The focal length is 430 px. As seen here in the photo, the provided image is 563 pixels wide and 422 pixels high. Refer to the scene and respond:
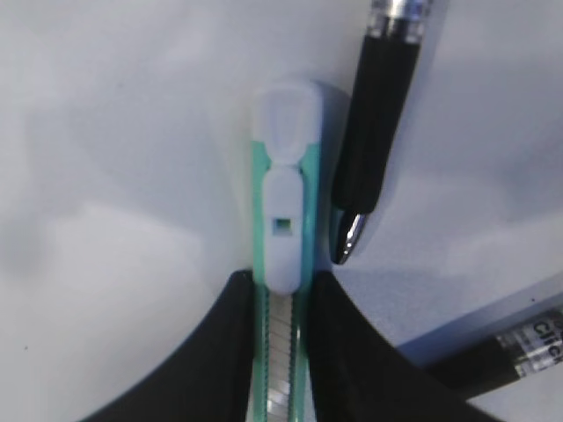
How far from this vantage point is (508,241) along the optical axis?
11.3 centimetres

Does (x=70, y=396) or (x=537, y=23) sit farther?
(x=70, y=396)

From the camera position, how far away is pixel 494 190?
0.108 meters

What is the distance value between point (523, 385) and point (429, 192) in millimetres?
71

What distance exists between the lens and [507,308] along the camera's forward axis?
0.397 ft

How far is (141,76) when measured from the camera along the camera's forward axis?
10.0cm

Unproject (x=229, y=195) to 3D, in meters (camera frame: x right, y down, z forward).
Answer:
(-0.014, 0.000, 0.111)

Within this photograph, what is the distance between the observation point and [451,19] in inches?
3.72

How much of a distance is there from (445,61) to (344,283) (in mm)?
62

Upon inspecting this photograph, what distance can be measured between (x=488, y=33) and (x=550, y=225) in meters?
0.052

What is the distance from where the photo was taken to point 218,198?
111 mm

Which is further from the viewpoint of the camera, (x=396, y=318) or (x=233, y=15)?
(x=396, y=318)

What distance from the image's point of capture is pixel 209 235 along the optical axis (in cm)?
11.5

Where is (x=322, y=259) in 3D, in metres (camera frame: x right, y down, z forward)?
(0.010, 0.018, 0.116)

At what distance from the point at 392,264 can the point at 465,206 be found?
2.4 cm

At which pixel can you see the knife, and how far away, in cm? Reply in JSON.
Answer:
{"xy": [281, 221], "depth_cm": 10.1}

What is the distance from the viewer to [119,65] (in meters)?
0.100
